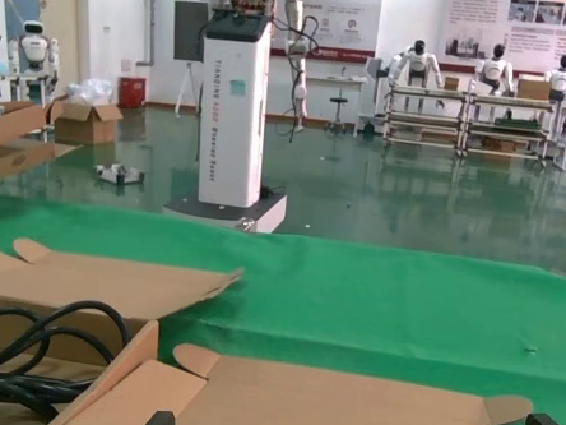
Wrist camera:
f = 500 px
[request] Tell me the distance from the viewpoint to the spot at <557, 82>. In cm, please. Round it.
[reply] roughly 603 cm
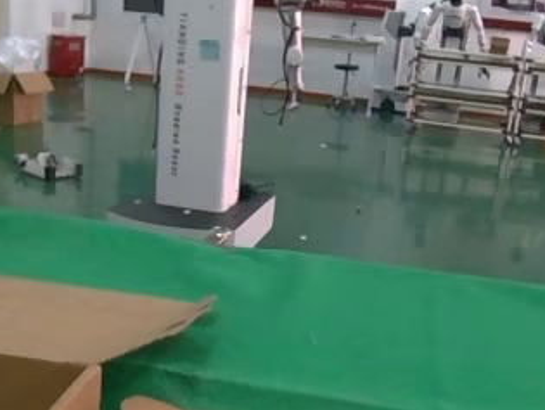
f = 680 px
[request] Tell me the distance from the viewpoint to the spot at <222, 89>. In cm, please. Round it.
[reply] roughly 254 cm
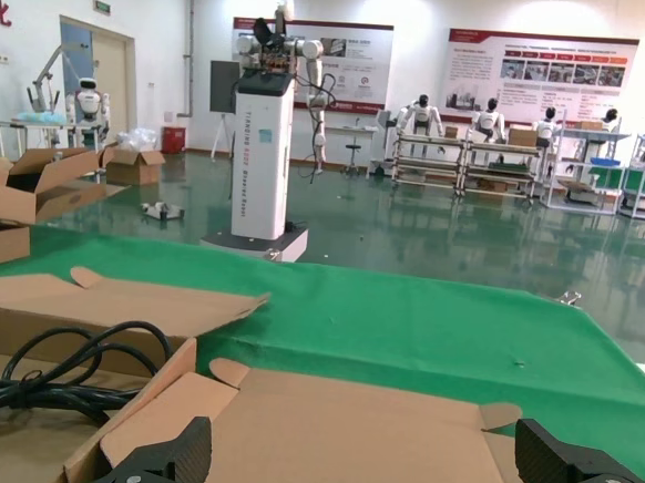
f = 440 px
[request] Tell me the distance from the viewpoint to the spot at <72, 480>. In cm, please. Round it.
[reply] roughly 26 cm
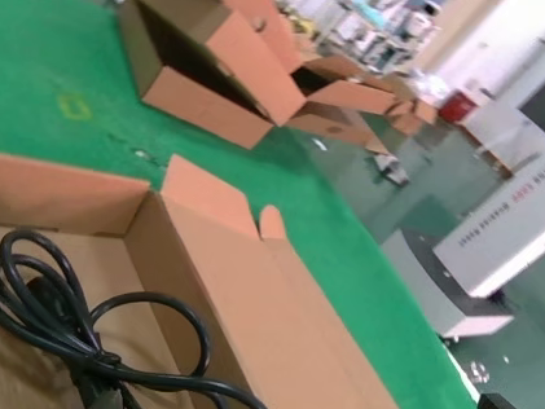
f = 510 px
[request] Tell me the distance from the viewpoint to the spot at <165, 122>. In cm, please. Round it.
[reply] roughly 62 cm
